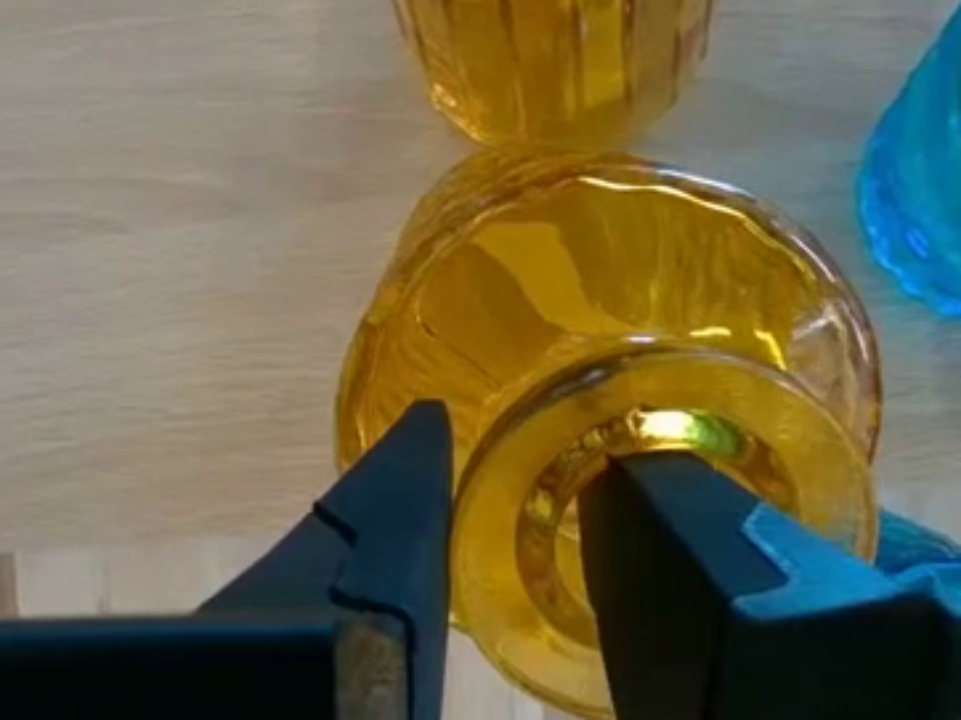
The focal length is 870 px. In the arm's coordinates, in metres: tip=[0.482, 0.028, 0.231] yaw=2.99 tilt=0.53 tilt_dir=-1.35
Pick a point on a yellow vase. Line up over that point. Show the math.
Yellow vase: pixel (619, 314)
Spot straight below the gripper: (517, 437)
Offset right in the picture ≈ 0.013 m
Offset up in the picture ≈ 0.015 m
Picture right, in the arm's axes = (cos(yaw), sin(yaw)) = (cos(2.99), sin(2.99)) = (-0.989, 0.151)
Picture up, in the arm's axes = (-sin(yaw), cos(yaw)) = (-0.151, -0.989)
Move = offset right * picture right + offset up * picture up = 0.013 * (-0.989, 0.151) + 0.015 * (-0.151, -0.989) = (-0.015, -0.013) m
New position = tip + move = (0.482, 0.028) + (-0.015, -0.013) = (0.467, 0.015) m
Distance to move = sqrt((-0.015)^2 + (-0.013)^2) = 0.01985 m
Lined up already (within 0.02 m)? 0.01985 < 0.02, so yes
